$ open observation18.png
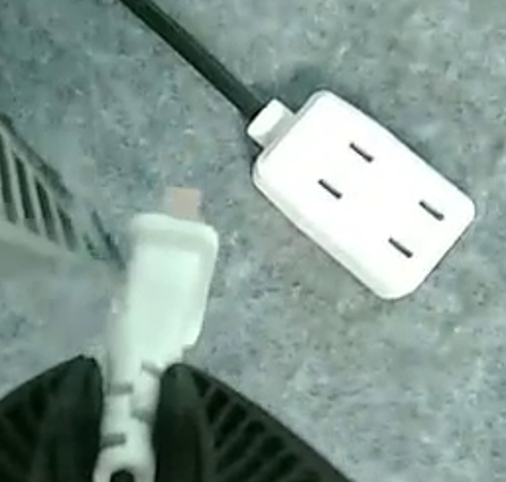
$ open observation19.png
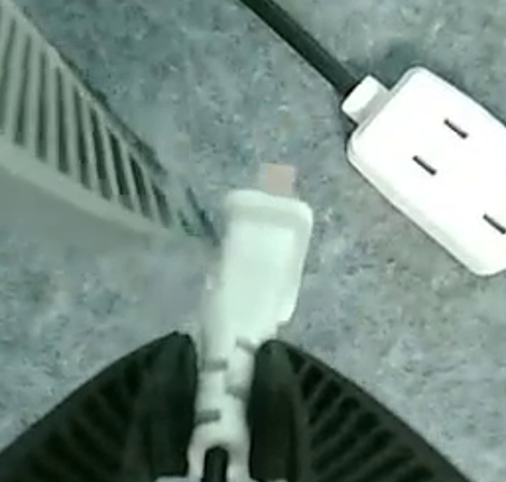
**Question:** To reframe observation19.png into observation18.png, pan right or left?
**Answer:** right

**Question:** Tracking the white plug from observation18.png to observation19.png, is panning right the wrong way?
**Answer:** no

